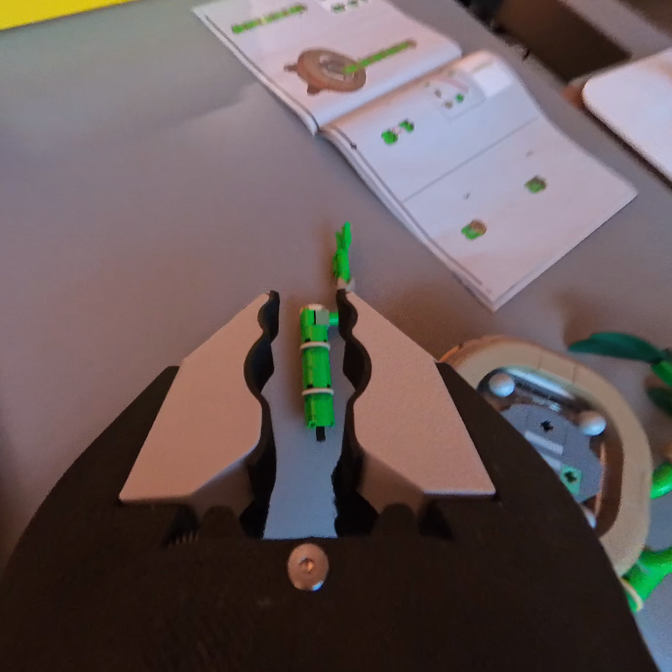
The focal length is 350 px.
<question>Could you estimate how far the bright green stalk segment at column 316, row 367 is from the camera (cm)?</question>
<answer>19.1 cm.</answer>
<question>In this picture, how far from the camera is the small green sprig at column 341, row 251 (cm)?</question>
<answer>22.1 cm.</answer>
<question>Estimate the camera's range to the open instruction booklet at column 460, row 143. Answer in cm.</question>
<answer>27.7 cm.</answer>
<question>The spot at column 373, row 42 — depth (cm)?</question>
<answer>31.8 cm.</answer>
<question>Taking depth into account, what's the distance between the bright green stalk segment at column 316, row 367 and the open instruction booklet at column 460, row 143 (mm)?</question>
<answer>220 mm.</answer>
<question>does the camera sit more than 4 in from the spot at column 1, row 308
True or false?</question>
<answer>True.</answer>
